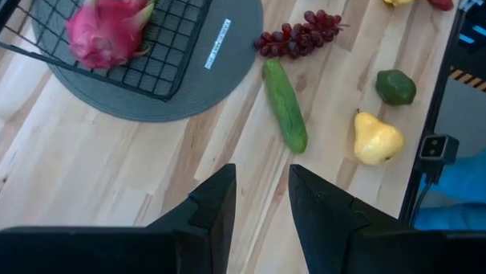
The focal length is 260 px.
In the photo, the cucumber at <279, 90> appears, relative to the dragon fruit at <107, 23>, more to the right.
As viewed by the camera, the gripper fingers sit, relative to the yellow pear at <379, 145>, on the left.
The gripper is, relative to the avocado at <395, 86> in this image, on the left.
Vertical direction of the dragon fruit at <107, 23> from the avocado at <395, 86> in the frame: up
